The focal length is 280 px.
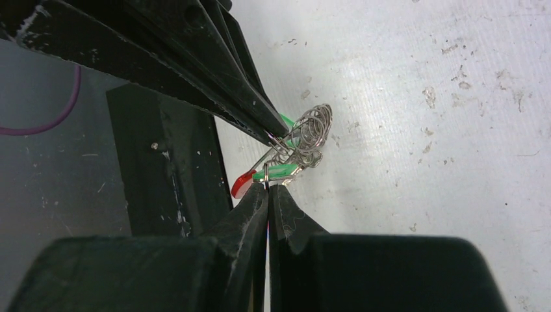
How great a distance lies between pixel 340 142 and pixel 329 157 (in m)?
0.019

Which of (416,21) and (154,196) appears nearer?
(416,21)

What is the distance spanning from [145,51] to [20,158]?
0.421 m

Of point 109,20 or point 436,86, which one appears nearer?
point 109,20

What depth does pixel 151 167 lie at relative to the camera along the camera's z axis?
34.3cm

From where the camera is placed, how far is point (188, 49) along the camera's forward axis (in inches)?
4.67

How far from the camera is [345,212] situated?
0.290 metres

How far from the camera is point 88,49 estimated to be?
0.102 meters

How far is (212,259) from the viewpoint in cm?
4.0

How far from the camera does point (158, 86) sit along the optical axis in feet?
0.410

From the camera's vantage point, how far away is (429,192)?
27.2 centimetres

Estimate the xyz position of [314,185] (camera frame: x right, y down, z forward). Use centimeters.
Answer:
(4.3, 3.2, 29.9)

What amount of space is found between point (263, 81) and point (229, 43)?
17.1cm

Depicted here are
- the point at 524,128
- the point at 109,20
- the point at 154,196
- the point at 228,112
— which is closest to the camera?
the point at 109,20

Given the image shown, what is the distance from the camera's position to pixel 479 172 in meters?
0.263

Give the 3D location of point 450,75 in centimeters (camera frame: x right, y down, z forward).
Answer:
(17.3, -7.8, 27.2)

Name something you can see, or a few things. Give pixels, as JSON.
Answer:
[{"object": "keyring", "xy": [307, 136]}]
